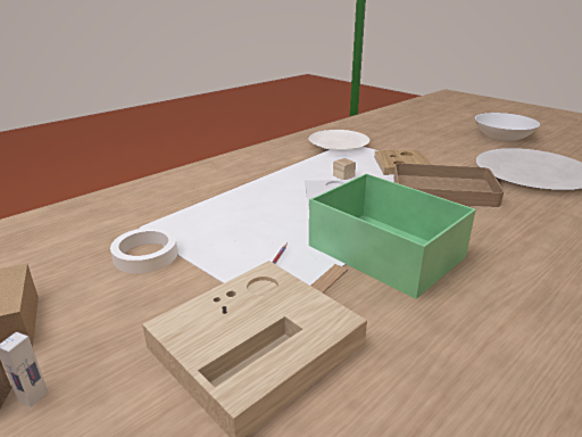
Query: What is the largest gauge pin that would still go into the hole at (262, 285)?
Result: Approximately 4.2 cm
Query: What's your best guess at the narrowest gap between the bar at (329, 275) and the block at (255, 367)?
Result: Approximately 0.9 cm
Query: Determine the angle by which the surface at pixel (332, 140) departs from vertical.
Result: Approximately 89 degrees
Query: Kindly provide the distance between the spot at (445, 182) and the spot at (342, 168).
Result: Approximately 22.1 cm
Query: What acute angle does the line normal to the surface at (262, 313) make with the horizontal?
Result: Approximately 90 degrees
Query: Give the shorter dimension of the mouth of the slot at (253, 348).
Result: Approximately 3.1 cm
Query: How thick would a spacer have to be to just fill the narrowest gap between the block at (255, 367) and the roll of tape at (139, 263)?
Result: Approximately 13.9 cm
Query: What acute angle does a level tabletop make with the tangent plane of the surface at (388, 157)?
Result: Approximately 1 degree
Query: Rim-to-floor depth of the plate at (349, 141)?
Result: Approximately 1.1 cm
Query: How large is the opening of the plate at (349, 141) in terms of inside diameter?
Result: Approximately 15.7 cm
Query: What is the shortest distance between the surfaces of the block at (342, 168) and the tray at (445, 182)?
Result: Approximately 8.4 cm
